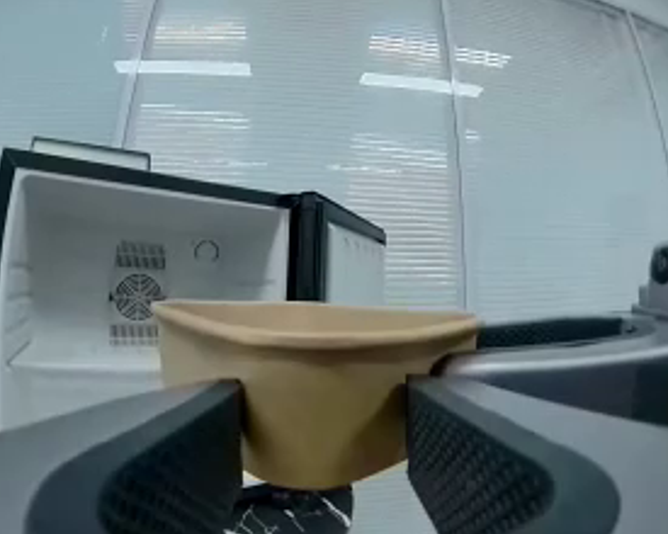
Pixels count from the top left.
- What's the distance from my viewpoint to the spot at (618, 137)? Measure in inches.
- The photo places the spot at (618, 137) at a depth of 50.0 in.
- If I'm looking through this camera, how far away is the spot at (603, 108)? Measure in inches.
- From where the picture was taken, the spot at (603, 108) is about 49.8 in away.
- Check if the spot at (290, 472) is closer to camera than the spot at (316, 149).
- Yes.
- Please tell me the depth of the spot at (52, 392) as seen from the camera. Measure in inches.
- Relative to the camera, the spot at (52, 392) sits at a depth of 20.2 in.
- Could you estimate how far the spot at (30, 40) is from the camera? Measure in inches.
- Measured from the camera, the spot at (30, 40) is 37.0 in away.
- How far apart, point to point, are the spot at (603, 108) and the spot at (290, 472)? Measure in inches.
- The straight-line distance between the spot at (603, 108) and the spot at (290, 472) is 70.4 in.
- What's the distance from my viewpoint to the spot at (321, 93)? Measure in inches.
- The z-distance from the camera to the spot at (321, 93) is 42.9 in.
